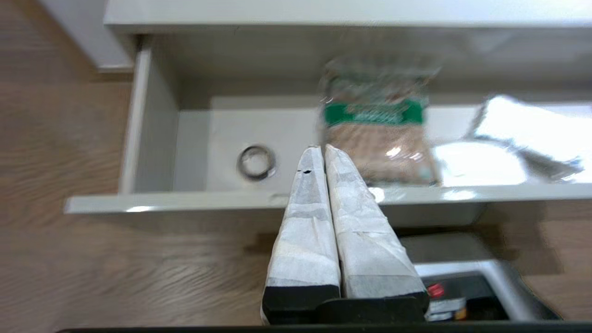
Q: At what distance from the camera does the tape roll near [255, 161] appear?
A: approx. 22.3 inches
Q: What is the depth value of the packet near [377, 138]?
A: approx. 20.9 inches
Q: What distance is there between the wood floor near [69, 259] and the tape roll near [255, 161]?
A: approx. 27.6 inches
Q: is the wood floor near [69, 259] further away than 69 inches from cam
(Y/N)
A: N
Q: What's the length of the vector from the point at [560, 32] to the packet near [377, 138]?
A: approx. 12.4 inches
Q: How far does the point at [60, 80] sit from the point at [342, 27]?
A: approx. 43.1 inches
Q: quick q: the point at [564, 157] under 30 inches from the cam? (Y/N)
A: Y
